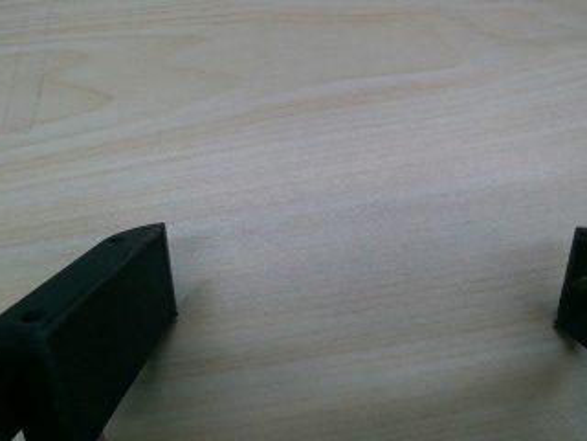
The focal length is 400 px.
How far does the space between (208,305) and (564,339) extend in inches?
3.40

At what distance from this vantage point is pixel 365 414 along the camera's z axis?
0.284 feet

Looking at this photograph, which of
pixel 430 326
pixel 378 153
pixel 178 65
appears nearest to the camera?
pixel 430 326

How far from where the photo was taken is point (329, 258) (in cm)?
10.4

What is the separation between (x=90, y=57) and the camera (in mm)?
146

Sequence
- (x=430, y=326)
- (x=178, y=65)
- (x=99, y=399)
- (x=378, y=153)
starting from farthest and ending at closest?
(x=178, y=65) > (x=378, y=153) > (x=430, y=326) > (x=99, y=399)

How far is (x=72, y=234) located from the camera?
0.114m

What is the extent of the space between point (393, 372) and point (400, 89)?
0.286 ft

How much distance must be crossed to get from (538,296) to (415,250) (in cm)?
3.2

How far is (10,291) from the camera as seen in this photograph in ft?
0.354

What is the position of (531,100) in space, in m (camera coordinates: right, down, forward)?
(0.076, -0.039, 0.121)

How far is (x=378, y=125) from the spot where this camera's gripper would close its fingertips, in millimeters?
38

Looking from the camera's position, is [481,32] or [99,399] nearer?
[99,399]

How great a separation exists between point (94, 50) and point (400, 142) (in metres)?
0.113

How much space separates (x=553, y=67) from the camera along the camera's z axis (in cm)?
12.6

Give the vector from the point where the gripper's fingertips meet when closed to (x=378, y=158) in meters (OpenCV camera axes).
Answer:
(0.005, -0.026, 0.004)

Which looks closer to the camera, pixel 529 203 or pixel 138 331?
pixel 138 331

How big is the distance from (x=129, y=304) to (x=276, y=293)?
0.037 meters

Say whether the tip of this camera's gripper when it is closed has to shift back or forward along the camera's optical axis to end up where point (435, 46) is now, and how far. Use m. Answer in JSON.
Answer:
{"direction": "forward", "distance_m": 0.023}

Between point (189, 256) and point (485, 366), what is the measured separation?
78mm

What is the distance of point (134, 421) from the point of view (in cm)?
8.1

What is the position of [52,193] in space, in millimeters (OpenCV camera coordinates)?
(-69, -8, 121)

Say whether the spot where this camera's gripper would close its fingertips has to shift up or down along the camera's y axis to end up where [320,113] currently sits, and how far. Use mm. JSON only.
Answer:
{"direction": "up", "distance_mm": 41}

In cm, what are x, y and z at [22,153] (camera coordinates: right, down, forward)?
(-8.2, -2.0, 12.8)

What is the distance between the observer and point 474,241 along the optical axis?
0.335 ft

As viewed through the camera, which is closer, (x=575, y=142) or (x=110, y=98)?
(x=575, y=142)

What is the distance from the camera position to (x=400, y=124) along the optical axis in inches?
4.76
